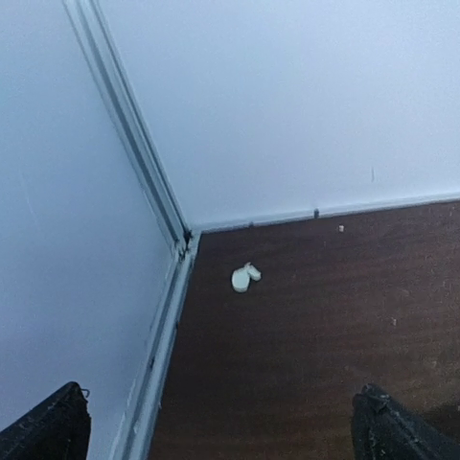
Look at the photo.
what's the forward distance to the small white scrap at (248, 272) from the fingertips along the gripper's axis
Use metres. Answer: 0.273m
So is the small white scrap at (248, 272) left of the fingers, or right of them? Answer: right
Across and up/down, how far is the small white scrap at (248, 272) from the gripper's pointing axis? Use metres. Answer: 0.034m right, 0.108m down
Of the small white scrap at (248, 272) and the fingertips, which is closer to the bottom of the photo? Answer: the fingertips
